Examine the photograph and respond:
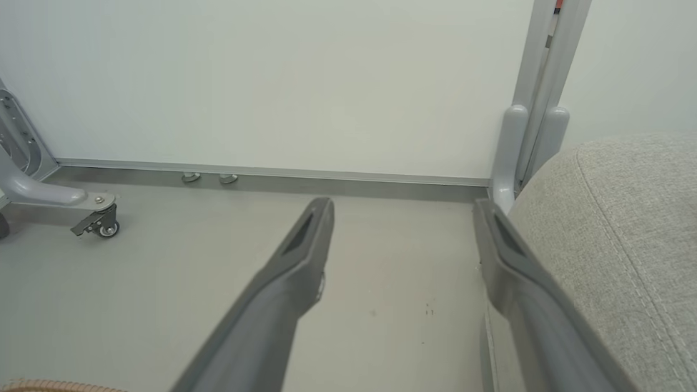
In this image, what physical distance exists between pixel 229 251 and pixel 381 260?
26.4 cm

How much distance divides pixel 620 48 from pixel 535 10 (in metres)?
0.14

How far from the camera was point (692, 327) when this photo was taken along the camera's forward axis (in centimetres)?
14.6

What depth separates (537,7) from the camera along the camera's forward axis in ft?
1.43

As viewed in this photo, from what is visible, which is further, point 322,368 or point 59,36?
point 59,36

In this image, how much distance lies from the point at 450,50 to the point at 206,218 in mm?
536

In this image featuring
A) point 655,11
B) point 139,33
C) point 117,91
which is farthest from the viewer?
point 117,91

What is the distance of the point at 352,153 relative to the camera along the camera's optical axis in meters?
0.64

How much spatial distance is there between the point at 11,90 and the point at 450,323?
86.8cm

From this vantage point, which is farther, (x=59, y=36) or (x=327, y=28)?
(x=59, y=36)

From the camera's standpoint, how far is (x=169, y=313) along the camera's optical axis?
0.55 m

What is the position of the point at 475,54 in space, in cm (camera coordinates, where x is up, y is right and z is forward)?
(20.9, 18.8, 48.9)

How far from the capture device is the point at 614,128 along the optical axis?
1.680 ft

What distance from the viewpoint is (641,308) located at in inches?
6.58

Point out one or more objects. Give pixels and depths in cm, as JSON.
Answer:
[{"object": "seat", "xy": [635, 245], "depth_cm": 18.9}]

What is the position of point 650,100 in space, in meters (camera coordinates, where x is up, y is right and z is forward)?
(0.146, 0.462, 0.472)

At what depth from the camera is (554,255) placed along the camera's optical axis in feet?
0.78

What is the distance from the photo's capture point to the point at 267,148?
0.66 metres
